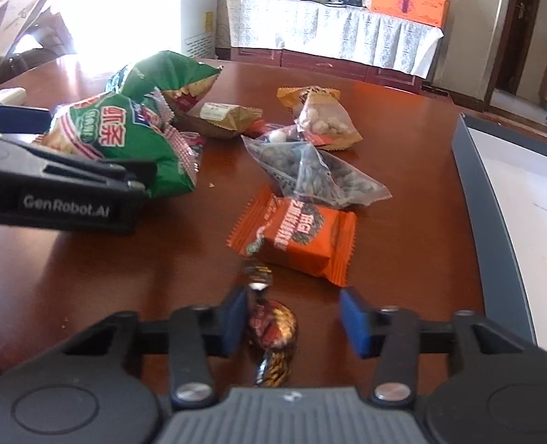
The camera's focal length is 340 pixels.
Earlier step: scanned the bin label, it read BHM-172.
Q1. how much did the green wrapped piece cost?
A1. Can't tell its price from a photo.

Q2. In terms of distance to the camera, which is greater: the foil-wrapped candy @ (272, 325) or the orange sachet @ (302, 235)?
A2. The orange sachet

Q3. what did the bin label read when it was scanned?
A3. The bin label read BHM-172.

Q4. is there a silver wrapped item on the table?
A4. Yes, there's a silver wrapped piece on the table.

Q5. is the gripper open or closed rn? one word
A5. Open

